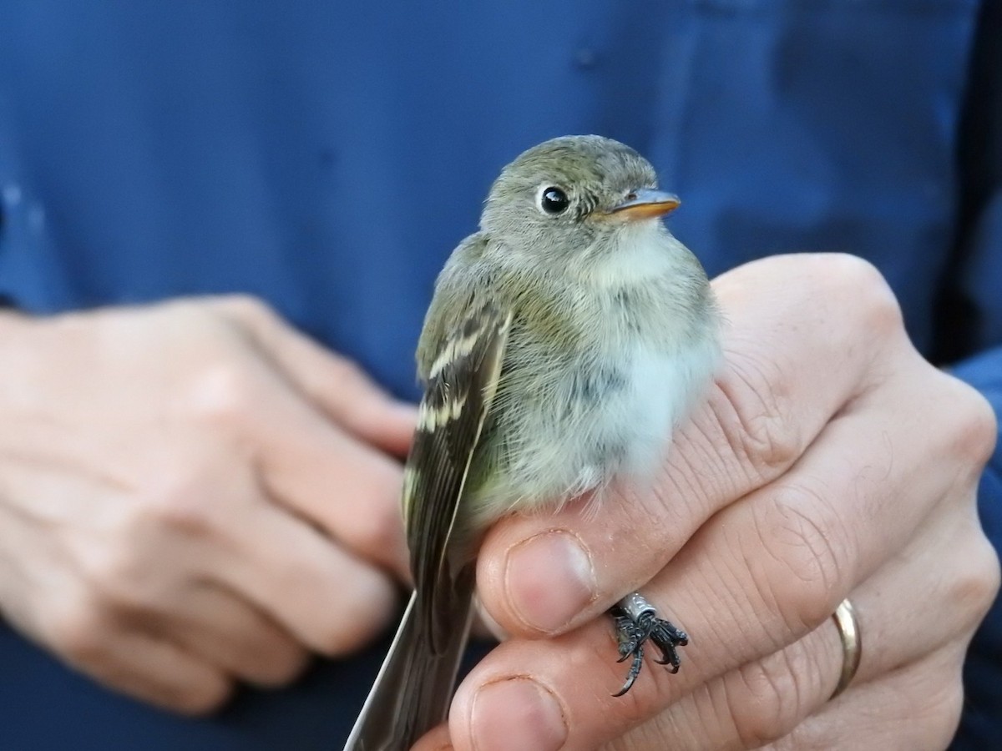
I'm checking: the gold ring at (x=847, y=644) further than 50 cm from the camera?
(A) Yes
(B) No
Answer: (B) No
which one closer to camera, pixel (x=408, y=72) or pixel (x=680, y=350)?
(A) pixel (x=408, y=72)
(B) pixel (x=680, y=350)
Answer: (B) pixel (x=680, y=350)
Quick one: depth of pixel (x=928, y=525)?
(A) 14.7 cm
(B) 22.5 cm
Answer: (B) 22.5 cm
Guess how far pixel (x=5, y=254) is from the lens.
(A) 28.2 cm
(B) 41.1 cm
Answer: (A) 28.2 cm
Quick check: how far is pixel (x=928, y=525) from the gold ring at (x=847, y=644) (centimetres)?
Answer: 2.4 cm
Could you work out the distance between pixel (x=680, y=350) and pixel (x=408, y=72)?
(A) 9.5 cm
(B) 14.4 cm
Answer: (A) 9.5 cm
